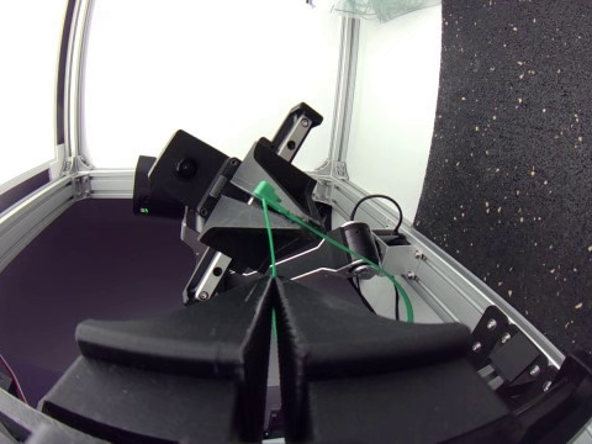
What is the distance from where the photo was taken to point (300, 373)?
3.9 centimetres

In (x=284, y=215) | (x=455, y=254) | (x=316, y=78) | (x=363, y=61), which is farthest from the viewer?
(x=316, y=78)

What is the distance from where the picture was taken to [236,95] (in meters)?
0.67

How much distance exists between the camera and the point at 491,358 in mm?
215

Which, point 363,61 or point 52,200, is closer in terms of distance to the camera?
point 52,200

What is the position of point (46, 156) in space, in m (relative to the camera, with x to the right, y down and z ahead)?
(-0.615, -0.156, 0.474)

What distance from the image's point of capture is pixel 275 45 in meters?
0.64

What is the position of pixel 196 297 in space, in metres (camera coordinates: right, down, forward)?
(-0.066, 0.052, 0.176)

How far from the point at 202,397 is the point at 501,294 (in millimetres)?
382

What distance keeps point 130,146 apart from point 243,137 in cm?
31.8

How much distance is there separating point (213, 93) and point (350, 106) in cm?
37.0

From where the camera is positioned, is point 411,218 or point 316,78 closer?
point 411,218

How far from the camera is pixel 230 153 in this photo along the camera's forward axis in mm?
730

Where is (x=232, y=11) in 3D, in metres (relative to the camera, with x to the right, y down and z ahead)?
(-0.158, -0.551, 0.570)

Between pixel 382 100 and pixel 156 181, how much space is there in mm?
549

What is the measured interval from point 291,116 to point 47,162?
67.0 centimetres

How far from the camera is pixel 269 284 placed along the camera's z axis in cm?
9.8

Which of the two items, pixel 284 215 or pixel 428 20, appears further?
pixel 428 20

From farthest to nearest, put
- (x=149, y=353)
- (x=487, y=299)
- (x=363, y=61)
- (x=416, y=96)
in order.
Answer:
(x=363, y=61) → (x=416, y=96) → (x=487, y=299) → (x=149, y=353)

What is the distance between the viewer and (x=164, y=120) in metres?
0.65

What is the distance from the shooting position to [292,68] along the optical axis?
0.67 meters

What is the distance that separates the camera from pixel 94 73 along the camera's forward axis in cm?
52.9

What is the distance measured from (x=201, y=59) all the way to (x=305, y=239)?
692 millimetres
